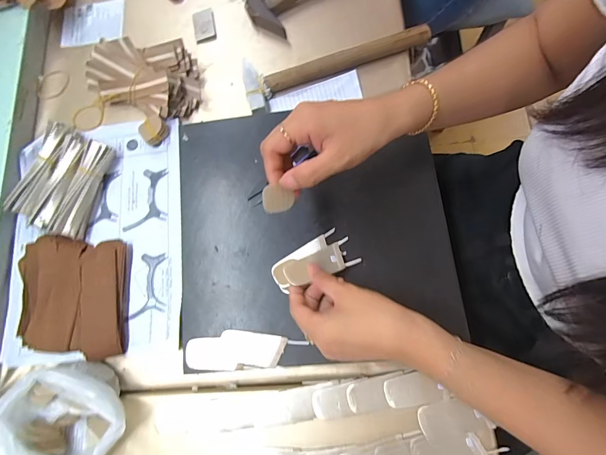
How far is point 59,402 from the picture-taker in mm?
354

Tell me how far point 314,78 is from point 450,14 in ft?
1.279

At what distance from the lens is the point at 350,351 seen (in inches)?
11.65

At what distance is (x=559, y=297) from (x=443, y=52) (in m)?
0.918

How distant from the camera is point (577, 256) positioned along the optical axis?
8.99 inches

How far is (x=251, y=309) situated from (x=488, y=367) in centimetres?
23.1

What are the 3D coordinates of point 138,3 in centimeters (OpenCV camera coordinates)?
(-25.3, -34.4, 52.8)

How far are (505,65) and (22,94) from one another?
581 mm

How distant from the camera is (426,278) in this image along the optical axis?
0.382 meters

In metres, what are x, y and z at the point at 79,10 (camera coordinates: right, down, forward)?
(-0.343, -0.332, 0.526)

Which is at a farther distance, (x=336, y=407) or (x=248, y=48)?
(x=248, y=48)

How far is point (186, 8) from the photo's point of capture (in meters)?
0.509

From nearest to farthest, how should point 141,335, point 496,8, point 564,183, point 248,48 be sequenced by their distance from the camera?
point 564,183 < point 141,335 < point 248,48 < point 496,8

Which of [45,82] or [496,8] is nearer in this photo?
[45,82]

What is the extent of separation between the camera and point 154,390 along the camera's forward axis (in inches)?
15.41

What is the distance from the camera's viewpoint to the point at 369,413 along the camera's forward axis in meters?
0.355

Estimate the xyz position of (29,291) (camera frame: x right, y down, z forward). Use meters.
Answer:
(-0.315, 0.074, 0.397)

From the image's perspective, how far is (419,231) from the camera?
1.309ft

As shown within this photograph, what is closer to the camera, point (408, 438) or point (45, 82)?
point (408, 438)

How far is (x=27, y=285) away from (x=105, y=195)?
5.28 inches

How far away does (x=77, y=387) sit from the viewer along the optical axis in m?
0.348

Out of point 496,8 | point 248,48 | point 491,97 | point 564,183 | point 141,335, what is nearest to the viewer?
point 564,183

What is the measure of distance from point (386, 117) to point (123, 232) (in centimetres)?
34.5
